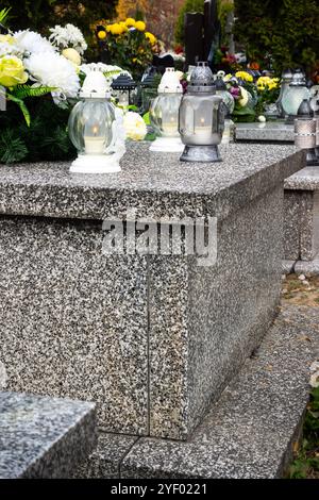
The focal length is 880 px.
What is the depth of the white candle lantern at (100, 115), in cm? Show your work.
Edges: (95, 69), (99, 173)
Physical size ≈ 36.1 cm
Size in the image = √((99 - 95)² + (173 - 69)²) = 104 px
Distance from the camera = focal length · physical size / size in the image = 880 · 36.1 / 104 = 305.5 cm
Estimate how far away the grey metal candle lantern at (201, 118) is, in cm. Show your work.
Edges: (201, 62), (201, 162)
Physical size ≈ 37.5 cm
Size in the image = 162 - 62 = 100 px
Distance from the camera = focal length · physical size / size in the image = 880 · 37.5 / 100 = 330.0 cm
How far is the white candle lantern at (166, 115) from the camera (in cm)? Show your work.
Edges: (167, 68), (166, 152)
Physical size ≈ 34.7 cm
Size in the image = √((167 - 166)² + (152 - 68)²) = 84 px
Distance from the camera = focal length · physical size / size in the image = 880 · 34.7 / 84 = 363.5 cm
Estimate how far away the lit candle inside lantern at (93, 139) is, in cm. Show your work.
Edges: (94, 125), (94, 154)
Physical size ≈ 10.0 cm
Size in the image = 154 - 125 = 29 px
Distance from the camera = focal length · physical size / size in the image = 880 · 10.0 / 29 = 303.4 cm
